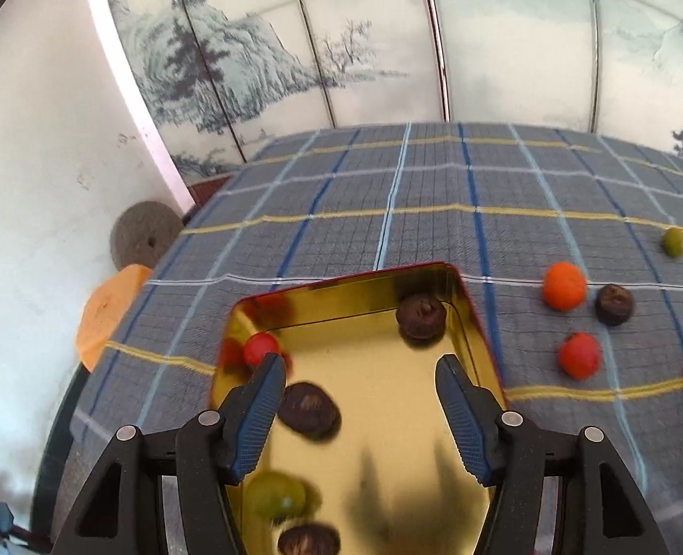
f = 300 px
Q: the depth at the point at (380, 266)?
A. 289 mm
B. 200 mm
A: A
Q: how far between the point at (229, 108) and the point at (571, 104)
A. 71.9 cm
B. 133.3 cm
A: B
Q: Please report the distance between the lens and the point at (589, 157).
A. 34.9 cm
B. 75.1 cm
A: A
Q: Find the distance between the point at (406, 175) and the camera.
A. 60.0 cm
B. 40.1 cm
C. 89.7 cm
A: B
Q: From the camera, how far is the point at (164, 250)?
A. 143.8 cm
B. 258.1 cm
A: A
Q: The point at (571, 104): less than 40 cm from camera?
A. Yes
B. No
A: B
